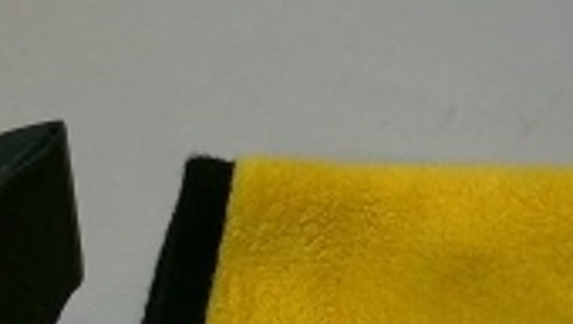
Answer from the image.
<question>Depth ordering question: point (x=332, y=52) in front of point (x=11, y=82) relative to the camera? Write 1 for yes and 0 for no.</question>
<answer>1</answer>
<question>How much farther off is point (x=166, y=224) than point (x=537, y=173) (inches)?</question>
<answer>1.0 in.</answer>
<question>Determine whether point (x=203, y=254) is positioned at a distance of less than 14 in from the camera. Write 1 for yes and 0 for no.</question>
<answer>1</answer>
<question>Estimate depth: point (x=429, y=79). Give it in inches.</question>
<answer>7.2 in.</answer>
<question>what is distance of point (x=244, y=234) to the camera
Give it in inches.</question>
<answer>6.7 in.</answer>
